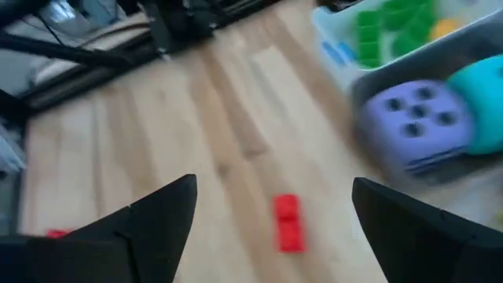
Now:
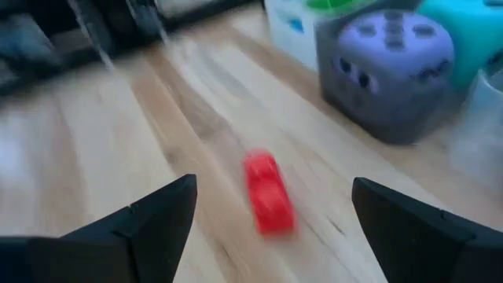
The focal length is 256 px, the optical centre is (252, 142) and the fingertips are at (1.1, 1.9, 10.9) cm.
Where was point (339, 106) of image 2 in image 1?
[363, 147]
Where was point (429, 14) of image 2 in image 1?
[456, 88]
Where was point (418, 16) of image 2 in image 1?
[444, 94]
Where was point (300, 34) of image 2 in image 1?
[339, 65]
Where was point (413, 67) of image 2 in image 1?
[421, 153]
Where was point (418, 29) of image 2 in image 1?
[440, 115]
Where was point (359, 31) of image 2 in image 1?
[386, 102]
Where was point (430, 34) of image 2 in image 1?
[450, 123]
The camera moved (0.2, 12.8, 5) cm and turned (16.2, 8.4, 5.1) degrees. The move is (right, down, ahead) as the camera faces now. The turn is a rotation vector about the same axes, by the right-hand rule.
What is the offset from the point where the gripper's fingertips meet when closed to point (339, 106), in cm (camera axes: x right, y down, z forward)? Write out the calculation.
Same point in image 1: (363, 147)
Lens distortion: small
Without the rotation = (363, 147) rotated by (-16.2, -8.4, -5.1) degrees = (327, 211)
Parallax in y = 211 − 106 = 105 px
Pixels from centre = 211 − 142 = 69 px
Depth = (focal length × move down − pixels from centre × move ahead) / parallax = (256 × 12.8 − 69 × 5) / 105 = (3276.8 − 345) / 105 = 2931.8 / 105 = 27.9 cm
Right of the camera = (x − centre x) × depth / focal length = (339 − 252) × 27.9 / 256 = 9.5 cm
Down from the camera = (y − centre y) × depth / focal length = (106 − 142) × 27.9 / 256 = -3.9 cm
Offset = (right, down, depth) − fingertips = (9.5, -3.9, 27.9) − (1.1, 1.9, 10.9) = (8.4, -5.8, 17.0) cm
Between the fingers? no
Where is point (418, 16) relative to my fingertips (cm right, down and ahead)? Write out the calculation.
Same point in image 1: (444, 94)
Lens distortion: small
Without the rotation = (444, 94) rotated by (-16.2, -8.4, -5.1) degrees = (387, 155)
Parallax in y = 155 − 16 = 139 px
Pixels from centre = 155 − 142 = 13 px
Depth = (focal length × move down − pixels from centre × move ahead) / parallax = (256 × 12.8 − 13 × 5) / 139 = (3276.8 − 65) / 139 = 3211.8 / 139 = 23.1 cm
Right of the camera ≈ 15.2 cm
Down from the camera ≈ -11.6 cm
Offset = (right, down, depth) − fingertips = (15.2, -11.6, 23.1) − (1.1, 1.9, 10.9) = (14.1, -13.5, 12.2) cm
Between the fingers? no
